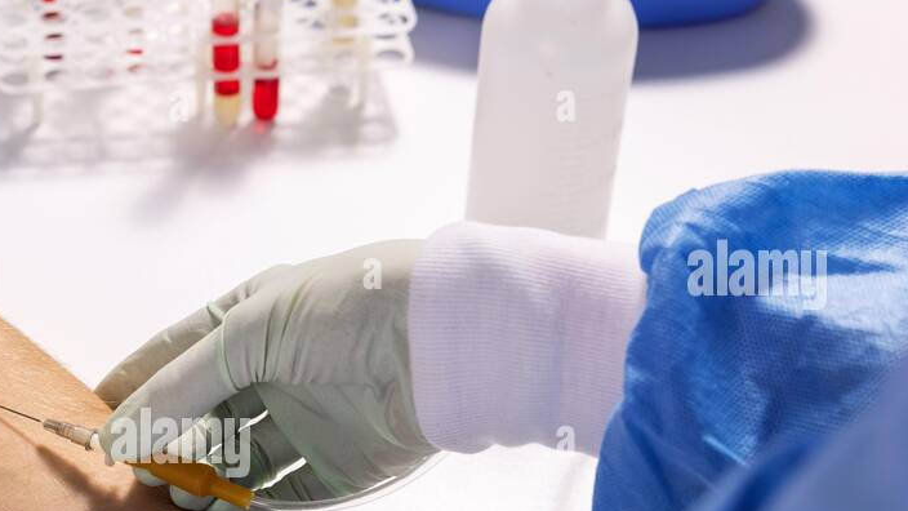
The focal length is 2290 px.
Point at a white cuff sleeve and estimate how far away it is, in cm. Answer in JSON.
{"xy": [520, 334], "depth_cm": 80.4}
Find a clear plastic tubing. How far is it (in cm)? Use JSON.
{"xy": [338, 500], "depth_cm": 86.5}
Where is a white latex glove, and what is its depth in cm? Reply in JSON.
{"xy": [283, 383], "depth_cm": 85.7}
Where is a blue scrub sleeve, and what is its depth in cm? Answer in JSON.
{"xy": [768, 327], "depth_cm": 74.3}
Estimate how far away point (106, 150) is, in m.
1.014
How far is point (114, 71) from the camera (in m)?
1.047
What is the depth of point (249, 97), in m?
1.036
